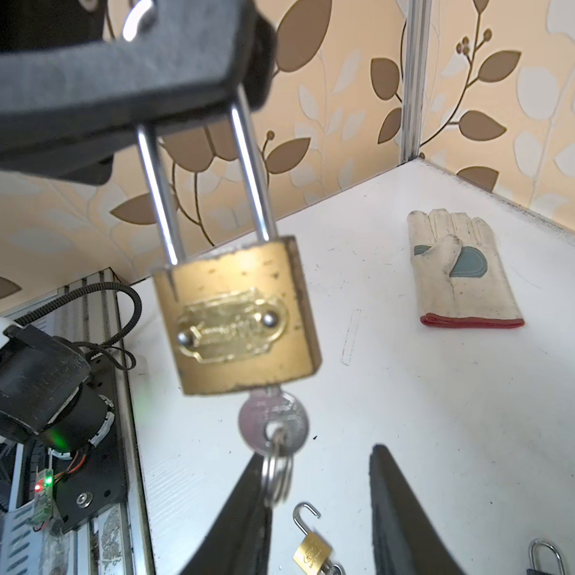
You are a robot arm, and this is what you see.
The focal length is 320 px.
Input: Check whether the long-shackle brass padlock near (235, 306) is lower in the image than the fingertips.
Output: No.
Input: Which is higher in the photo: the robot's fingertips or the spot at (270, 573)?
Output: The robot's fingertips are higher in the photo.
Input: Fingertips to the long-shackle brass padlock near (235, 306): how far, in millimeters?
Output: It's 60 millimeters.
